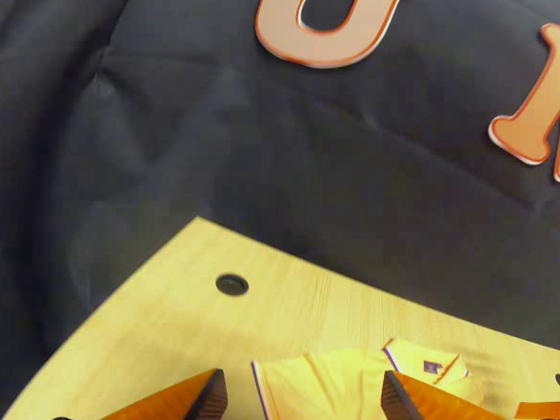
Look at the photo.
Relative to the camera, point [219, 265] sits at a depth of 0.485 metres.
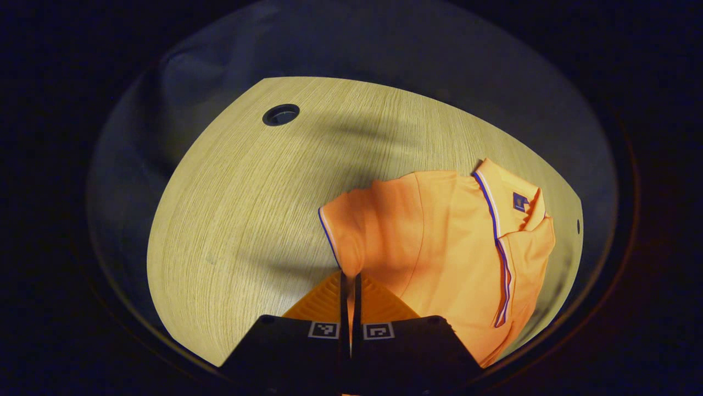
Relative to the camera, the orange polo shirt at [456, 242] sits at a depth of 0.145 metres.
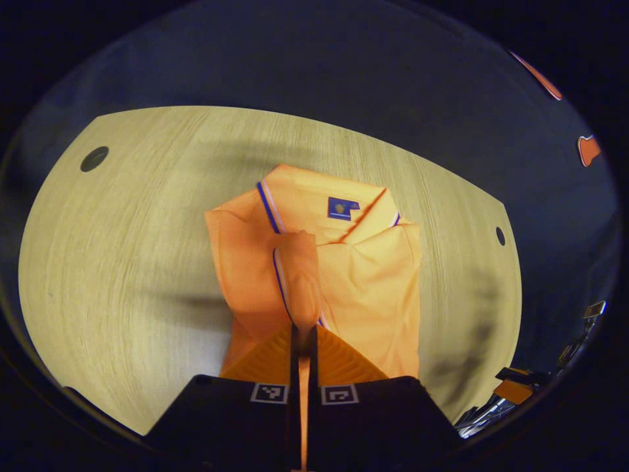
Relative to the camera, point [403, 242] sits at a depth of 0.217 metres.
